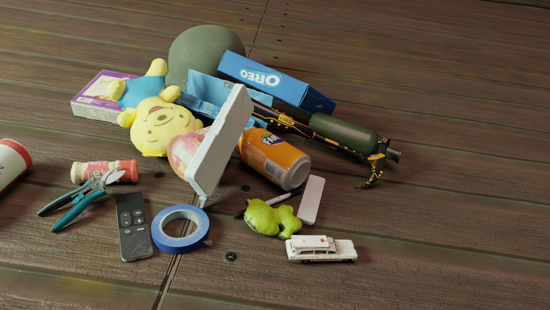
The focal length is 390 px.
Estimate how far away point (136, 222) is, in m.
0.635
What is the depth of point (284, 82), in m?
0.925
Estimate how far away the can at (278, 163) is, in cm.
77.2
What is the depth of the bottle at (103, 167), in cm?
70.8
